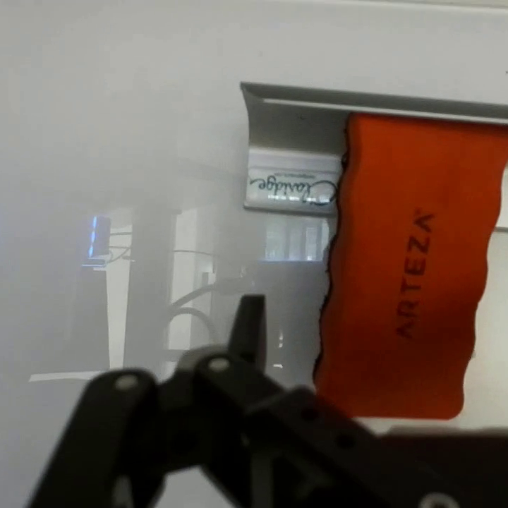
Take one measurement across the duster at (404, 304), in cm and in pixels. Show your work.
True size: about 10.6 cm
Endpoints: (387, 417), (432, 121)
Size in pixels = sqrt((432 - 387)^2 + (417 - 121)^2) = 299 px
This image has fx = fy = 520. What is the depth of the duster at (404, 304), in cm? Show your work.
Depth = focal length * true size / size in pixels = 520 * 10.6 / 299 = 18.4 cm
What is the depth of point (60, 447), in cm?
9.0
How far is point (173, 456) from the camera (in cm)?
11.5
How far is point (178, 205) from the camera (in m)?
0.236
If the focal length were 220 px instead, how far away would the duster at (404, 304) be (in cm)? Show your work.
Depth = focal length * true size / size in pixels = 220 * 10.6 / 299 = 7.8 cm
